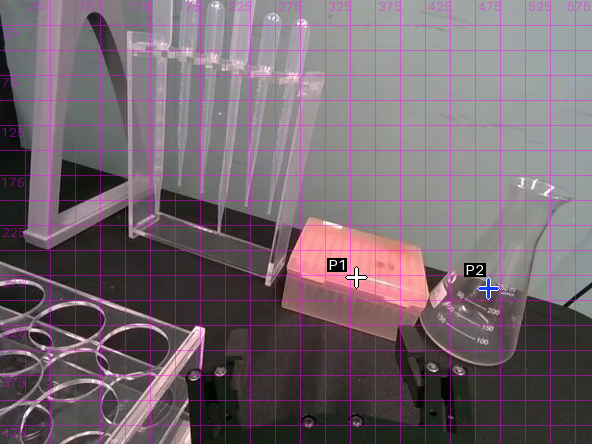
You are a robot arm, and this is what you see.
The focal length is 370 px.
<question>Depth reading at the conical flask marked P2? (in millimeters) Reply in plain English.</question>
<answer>Close to 287 millimetres.</answer>
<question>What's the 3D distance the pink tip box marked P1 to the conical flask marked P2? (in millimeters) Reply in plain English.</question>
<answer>They're about 104 millimetres apart.</answer>
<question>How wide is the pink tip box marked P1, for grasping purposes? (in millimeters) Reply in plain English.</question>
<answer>It's about 112 millimetres across.</answer>
